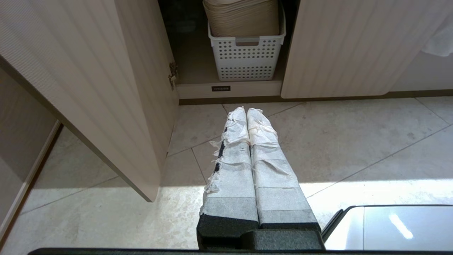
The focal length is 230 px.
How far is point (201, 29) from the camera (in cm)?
112.7
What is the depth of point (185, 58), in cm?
99.5
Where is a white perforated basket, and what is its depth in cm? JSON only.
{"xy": [246, 55], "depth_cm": 81.0}
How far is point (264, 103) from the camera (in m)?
0.944
